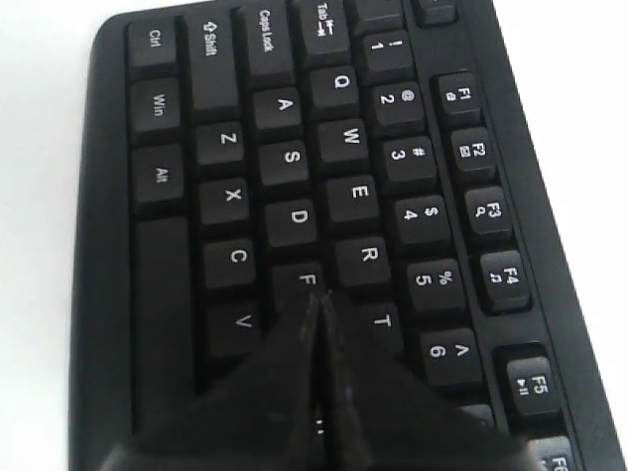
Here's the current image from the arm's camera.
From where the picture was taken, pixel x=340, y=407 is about 2.7 inches away.
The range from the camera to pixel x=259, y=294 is 5.5 inches.
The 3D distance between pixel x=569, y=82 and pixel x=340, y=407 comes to 6.3 inches.
